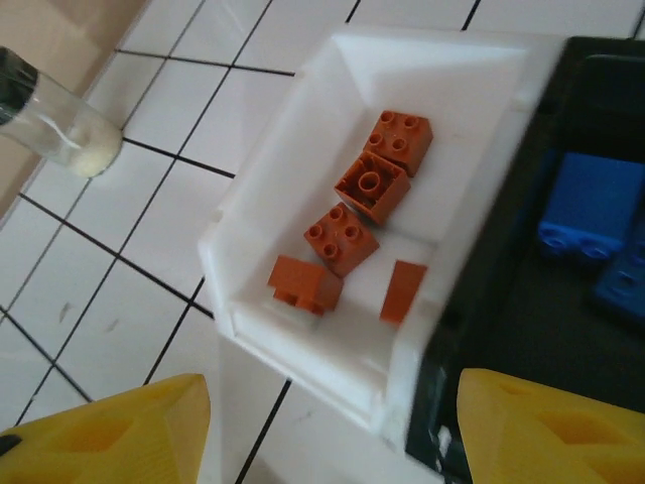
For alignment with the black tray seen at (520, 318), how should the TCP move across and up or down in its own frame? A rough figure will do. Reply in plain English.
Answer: The alignment correction needed for the black tray seen at (520, 318) in gripper coordinates is 4 inches to the right and 2 inches down.
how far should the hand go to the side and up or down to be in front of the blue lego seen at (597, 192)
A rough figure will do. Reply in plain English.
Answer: The lateral and vertical move bringing the gripper in line with the blue lego seen at (597, 192) is 5 inches to the right and 1 inch up.
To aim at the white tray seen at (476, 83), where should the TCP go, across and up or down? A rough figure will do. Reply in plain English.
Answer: Before approaching the white tray seen at (476, 83), the arm must first move 3 inches to the right and 2 inches up.
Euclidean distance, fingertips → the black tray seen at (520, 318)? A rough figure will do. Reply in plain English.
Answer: Measured at the fingertips, my distance to the black tray seen at (520, 318) is 6 inches.
